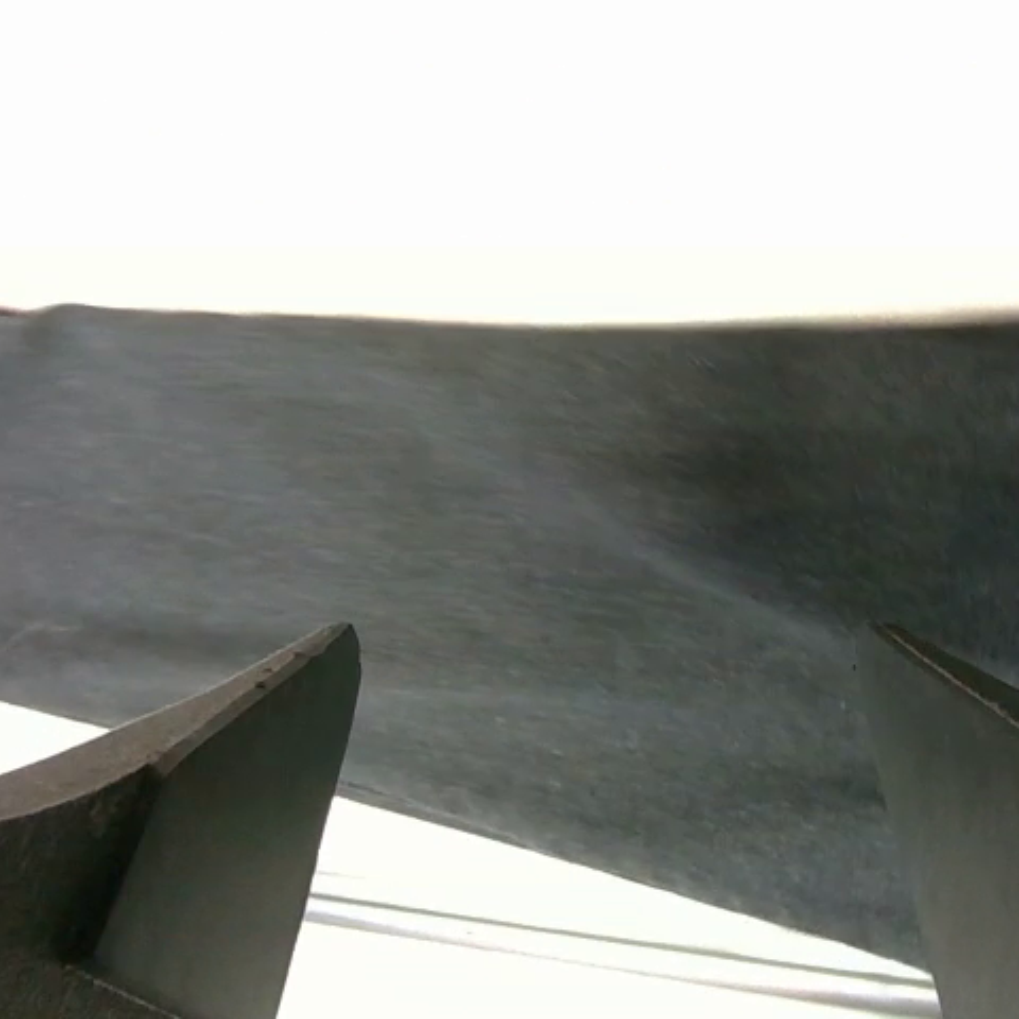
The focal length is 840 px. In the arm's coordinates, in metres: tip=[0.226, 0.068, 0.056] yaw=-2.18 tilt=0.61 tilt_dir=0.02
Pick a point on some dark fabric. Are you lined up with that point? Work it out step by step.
Dark fabric: at (606, 550)
Where the gripper would land if lowered vertically: (706, 520)
Offset right in the image ≈ -0.026 m
Offset up in the image ≈ -0.012 m
Image right, in the arm's axes = (cos(yaw), sin(yaw)) = (cos(-2.18), sin(-2.18)) = (-0.572, -0.820)
Image up, in the arm's axes = (-sin(yaw), cos(yaw)) = (0.820, -0.572)
Move = offset right × image right + offset up × image up = -0.026 × (-0.572, -0.820) + (-0.012) × (0.820, -0.572) = (0.005, 0.028) m
Goal = tip + move = (0.226, 0.068) + (0.005, 0.028) = (0.231, 0.096) m
Length of the move = √(0.005² + 0.028²) = 0.028 m
Lined up (within 0.02 m)? 0.028 ≥ 0.02, so no
